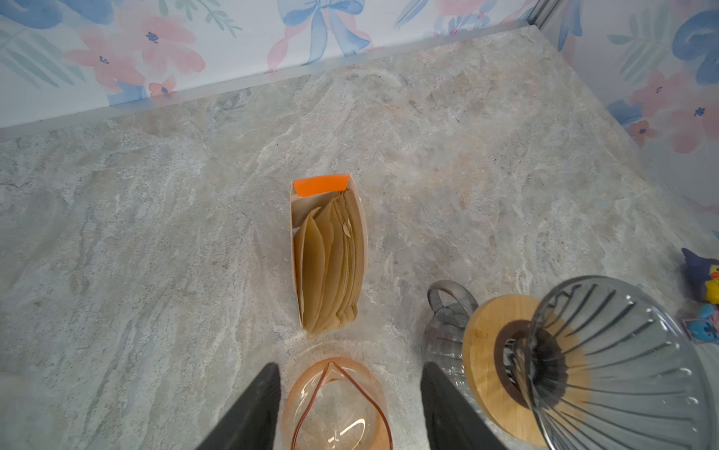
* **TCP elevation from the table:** 21 centimetres
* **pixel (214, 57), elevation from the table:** 2 centimetres
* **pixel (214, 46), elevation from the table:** 4 centimetres
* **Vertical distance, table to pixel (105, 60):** 4 centimetres
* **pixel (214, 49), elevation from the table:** 3 centimetres
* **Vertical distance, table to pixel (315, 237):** 10 centimetres
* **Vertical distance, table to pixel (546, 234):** 0 centimetres
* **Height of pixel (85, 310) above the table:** 0 centimetres
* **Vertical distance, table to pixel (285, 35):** 3 centimetres
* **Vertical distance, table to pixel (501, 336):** 11 centimetres
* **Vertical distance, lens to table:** 31 centimetres
